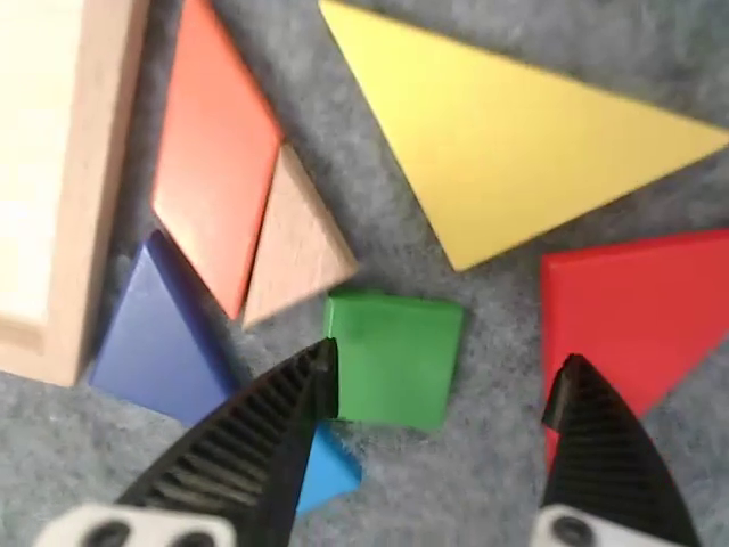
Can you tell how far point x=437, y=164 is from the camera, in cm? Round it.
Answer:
The depth of point x=437, y=164 is 12 centimetres.
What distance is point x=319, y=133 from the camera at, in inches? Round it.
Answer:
Along the camera's viewing axis, point x=319, y=133 is 5 inches out.
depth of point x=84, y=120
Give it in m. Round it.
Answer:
The range from the camera to point x=84, y=120 is 0.11 metres.
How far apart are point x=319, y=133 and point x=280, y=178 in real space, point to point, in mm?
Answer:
From point x=319, y=133 to point x=280, y=178 it is 15 millimetres.
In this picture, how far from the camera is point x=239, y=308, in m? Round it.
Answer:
Point x=239, y=308 lies at roughly 0.13 metres from the camera.
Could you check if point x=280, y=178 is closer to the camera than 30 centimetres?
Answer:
yes
